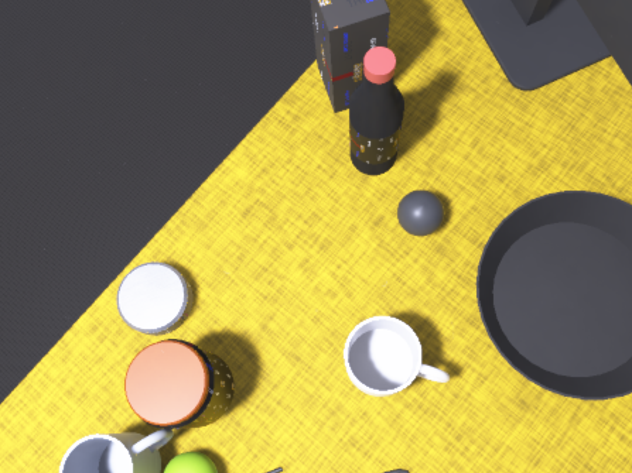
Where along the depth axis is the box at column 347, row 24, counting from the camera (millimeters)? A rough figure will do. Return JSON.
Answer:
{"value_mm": 698}
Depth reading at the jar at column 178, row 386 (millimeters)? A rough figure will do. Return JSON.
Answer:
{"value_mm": 663}
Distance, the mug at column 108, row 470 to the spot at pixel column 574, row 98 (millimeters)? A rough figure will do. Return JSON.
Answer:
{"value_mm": 731}
